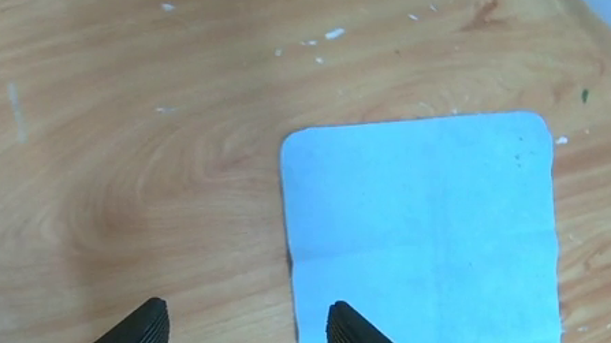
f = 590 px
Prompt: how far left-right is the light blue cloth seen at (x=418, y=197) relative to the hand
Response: Right 3.0 inches

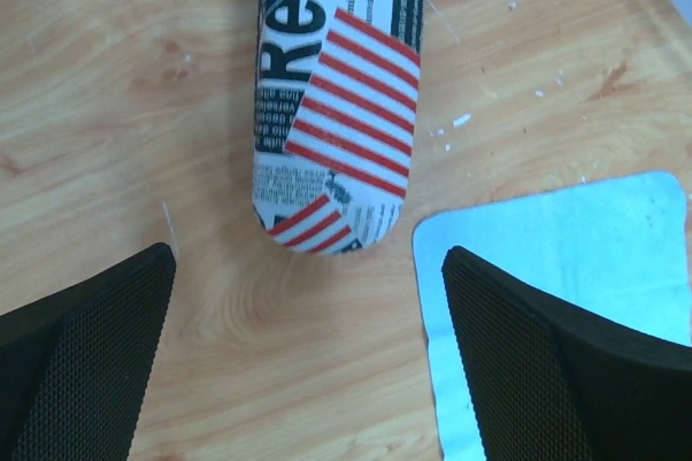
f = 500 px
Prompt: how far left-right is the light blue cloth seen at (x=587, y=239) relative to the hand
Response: Right 5.1 inches

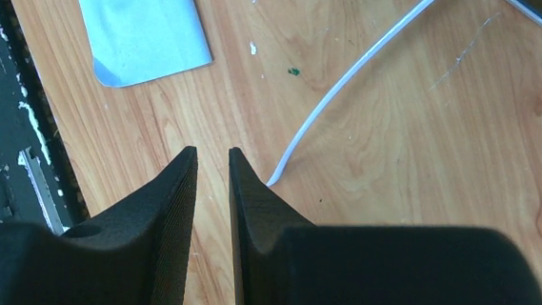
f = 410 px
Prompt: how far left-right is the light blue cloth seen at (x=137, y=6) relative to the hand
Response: Left 1.8 inches

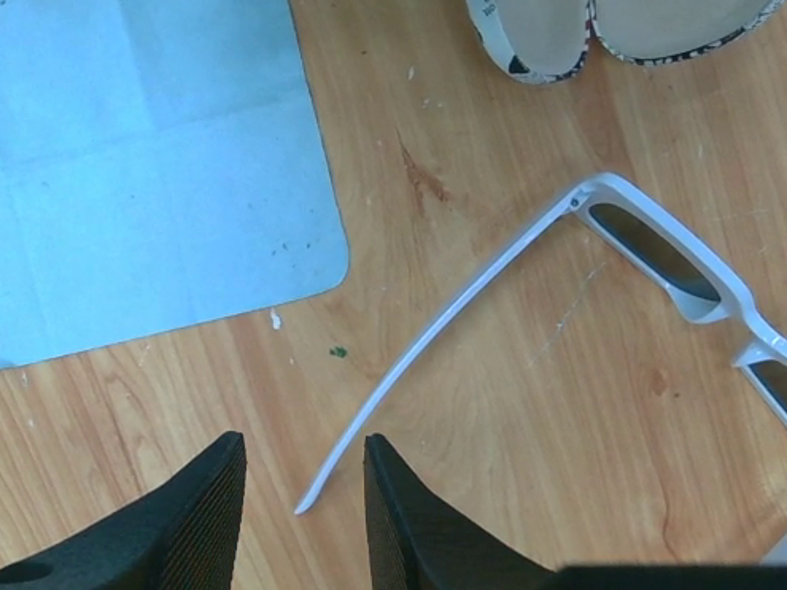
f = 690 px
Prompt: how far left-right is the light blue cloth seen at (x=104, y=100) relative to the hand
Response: Left 2.8 inches

